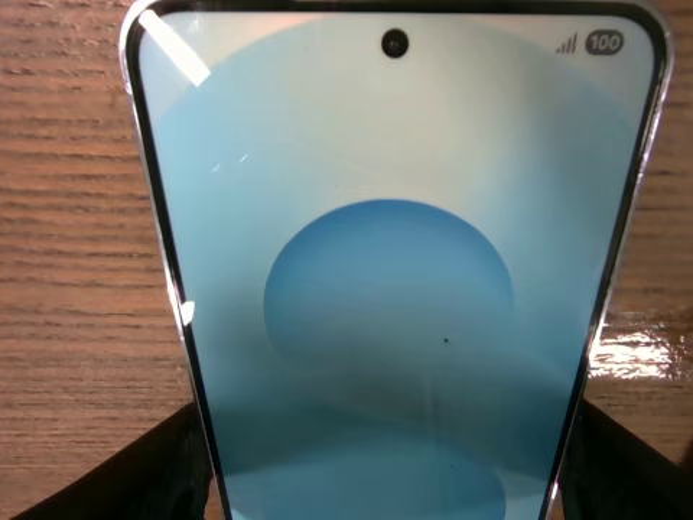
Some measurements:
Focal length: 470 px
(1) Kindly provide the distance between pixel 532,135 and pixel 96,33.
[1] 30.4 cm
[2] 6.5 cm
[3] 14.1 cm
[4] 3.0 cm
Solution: 2
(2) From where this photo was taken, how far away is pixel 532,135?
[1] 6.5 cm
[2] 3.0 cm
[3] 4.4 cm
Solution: 1
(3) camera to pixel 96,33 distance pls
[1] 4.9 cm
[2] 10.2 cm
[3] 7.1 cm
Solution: 3
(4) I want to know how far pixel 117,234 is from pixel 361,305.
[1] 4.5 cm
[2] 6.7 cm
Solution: 1
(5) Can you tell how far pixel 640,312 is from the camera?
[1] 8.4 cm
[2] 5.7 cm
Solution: 1
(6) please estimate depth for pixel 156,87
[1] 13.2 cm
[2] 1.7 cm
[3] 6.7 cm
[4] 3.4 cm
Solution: 3
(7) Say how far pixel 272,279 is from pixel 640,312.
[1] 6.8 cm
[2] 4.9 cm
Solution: 1
